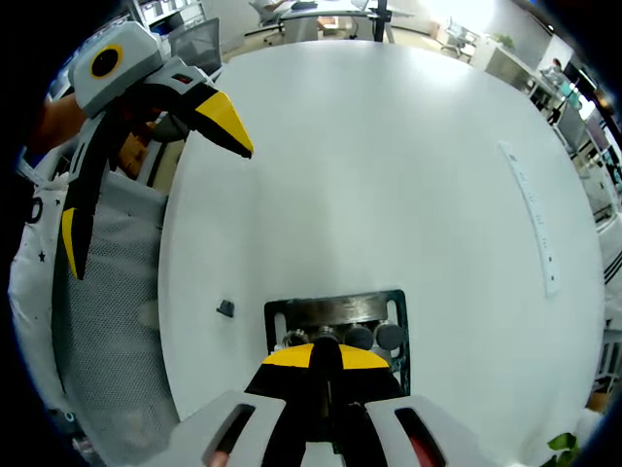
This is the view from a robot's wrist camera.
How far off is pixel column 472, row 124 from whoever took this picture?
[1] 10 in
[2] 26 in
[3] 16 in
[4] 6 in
[1] 10 in
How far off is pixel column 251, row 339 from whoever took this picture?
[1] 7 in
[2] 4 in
[1] 7 in
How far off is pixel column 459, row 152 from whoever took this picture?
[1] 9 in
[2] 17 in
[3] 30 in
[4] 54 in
[1] 9 in
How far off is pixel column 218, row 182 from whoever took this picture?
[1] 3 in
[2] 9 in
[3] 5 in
[2] 9 in
